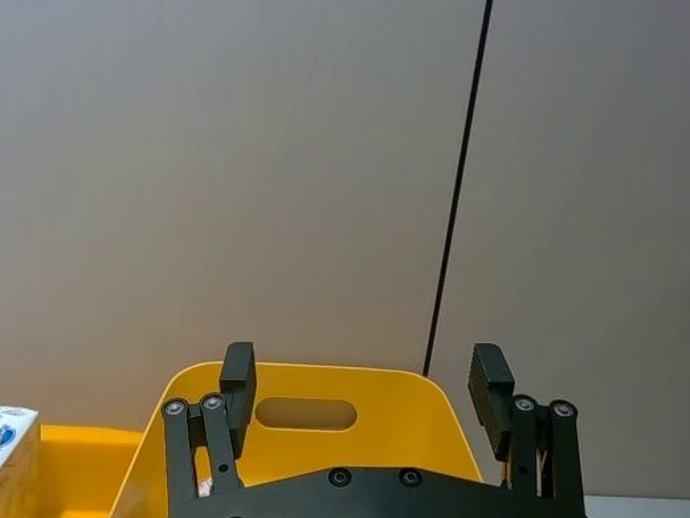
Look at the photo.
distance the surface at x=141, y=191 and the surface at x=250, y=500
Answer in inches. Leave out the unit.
10.9

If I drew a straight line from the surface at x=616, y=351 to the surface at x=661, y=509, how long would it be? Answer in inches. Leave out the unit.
7.0

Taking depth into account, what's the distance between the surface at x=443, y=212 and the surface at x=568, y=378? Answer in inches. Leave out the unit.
7.1

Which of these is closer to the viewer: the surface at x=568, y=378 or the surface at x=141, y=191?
surface at x=141, y=191

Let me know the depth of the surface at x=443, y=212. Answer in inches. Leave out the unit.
14.2

